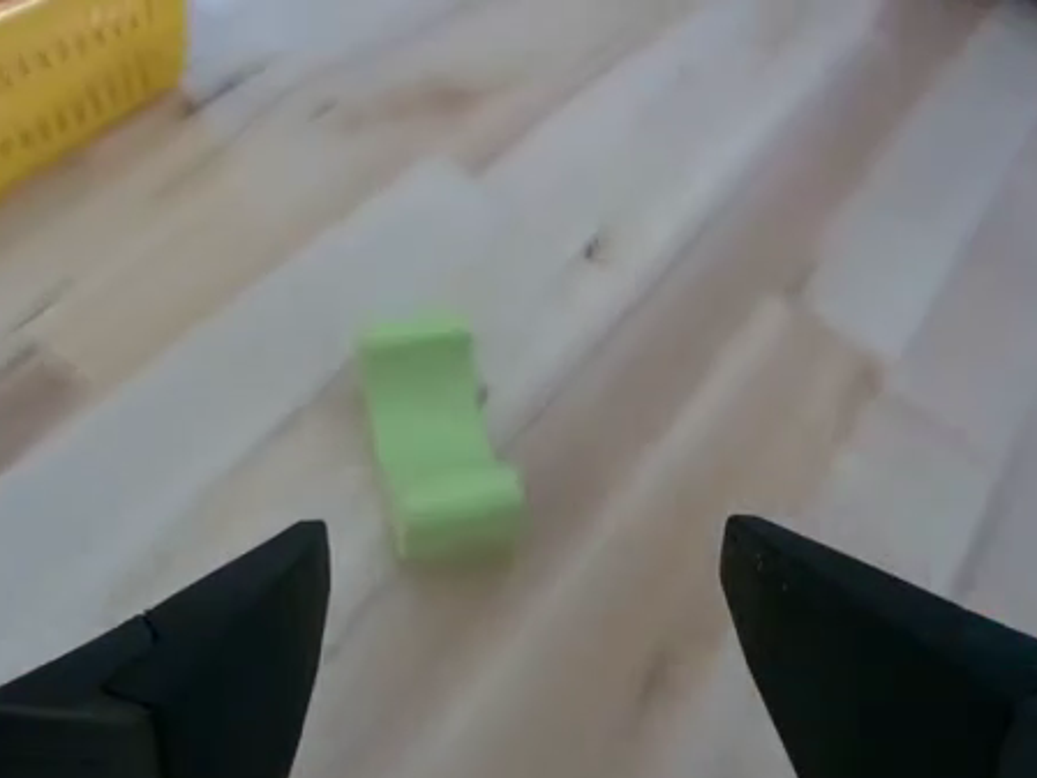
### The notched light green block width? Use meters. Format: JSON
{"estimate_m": 0.031}

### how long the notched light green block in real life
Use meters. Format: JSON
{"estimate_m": 0.065}

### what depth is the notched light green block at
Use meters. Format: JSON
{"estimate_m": 0.178}

